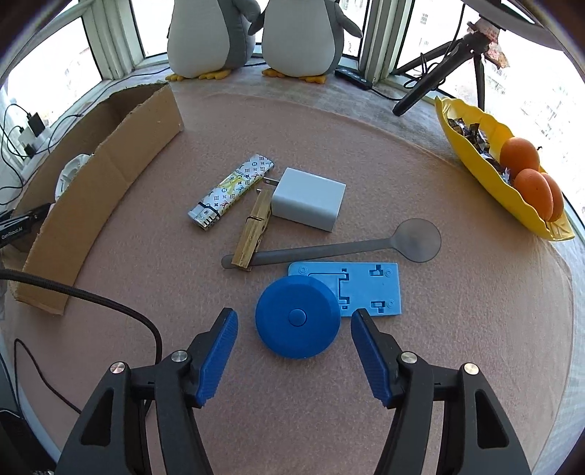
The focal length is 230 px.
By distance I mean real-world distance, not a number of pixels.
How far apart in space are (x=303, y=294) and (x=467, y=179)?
0.245m

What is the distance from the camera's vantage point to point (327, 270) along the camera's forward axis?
148 millimetres

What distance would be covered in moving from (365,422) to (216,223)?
0.179m

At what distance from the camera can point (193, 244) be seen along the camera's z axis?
158 mm

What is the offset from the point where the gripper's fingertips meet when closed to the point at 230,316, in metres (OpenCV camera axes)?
(-0.032, -0.006, -0.024)

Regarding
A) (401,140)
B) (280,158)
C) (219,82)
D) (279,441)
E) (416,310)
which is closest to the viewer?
(279,441)

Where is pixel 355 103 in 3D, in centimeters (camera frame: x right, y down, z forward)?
(8.3, -20.3, 24.9)

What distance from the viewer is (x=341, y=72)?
28.0 centimetres

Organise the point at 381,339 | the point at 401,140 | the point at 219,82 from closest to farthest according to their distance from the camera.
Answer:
the point at 381,339
the point at 401,140
the point at 219,82

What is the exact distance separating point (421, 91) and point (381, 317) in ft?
0.937

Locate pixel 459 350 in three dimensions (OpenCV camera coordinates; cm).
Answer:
(12.9, 7.5, 12.9)

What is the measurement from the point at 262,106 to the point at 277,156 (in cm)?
10.4

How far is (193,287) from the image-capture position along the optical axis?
0.478 ft

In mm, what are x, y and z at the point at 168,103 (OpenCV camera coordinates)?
(-130, -156, 168)

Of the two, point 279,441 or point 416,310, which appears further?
point 416,310

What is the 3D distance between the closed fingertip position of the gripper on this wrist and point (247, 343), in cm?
3.6

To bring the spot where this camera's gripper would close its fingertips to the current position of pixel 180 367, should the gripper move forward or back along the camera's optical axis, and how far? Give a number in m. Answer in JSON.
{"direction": "back", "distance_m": 0.062}

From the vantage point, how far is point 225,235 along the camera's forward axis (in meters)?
0.162

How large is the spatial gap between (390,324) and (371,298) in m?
0.024

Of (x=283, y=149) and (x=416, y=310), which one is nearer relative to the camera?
(x=416, y=310)

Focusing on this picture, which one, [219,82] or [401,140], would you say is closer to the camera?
[401,140]

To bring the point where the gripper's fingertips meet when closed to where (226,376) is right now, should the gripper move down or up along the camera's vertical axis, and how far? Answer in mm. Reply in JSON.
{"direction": "down", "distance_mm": 41}

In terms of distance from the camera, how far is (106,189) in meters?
0.147

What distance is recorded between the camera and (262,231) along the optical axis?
15.7cm

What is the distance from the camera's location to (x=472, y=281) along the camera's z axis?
152 millimetres

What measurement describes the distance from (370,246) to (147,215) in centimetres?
18.7

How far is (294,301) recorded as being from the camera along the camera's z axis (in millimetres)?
126
